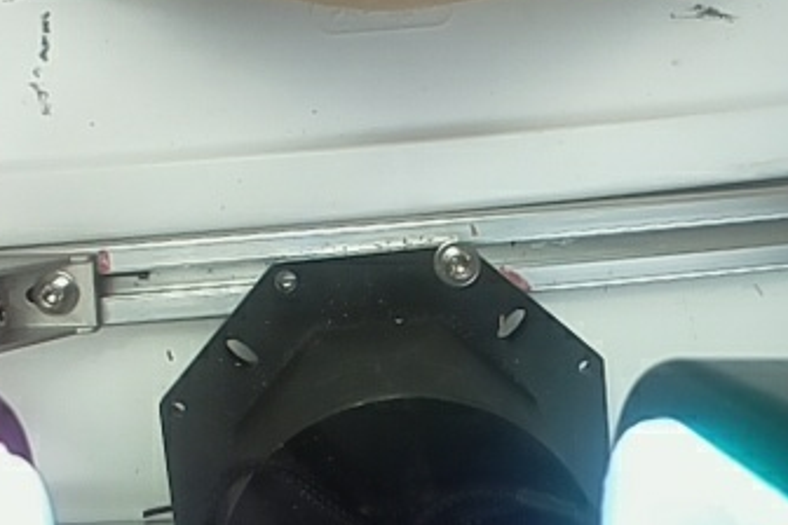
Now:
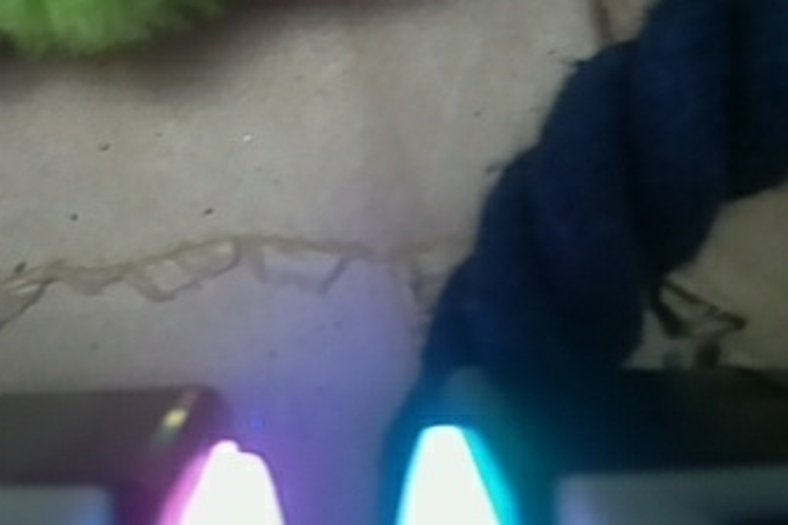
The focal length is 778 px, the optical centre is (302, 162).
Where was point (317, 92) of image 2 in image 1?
out of view
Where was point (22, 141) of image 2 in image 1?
out of view
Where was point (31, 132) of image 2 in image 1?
out of view
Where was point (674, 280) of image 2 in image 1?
out of view
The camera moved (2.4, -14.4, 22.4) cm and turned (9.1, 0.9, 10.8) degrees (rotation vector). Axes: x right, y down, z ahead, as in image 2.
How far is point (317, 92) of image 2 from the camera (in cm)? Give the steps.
Match in image 1: out of view, so can't triangulate
Estimated depth: about 8.1 cm
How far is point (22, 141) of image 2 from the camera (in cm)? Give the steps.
Match in image 1: out of view, so can't triangulate
Estimated depth: about 8.0 cm
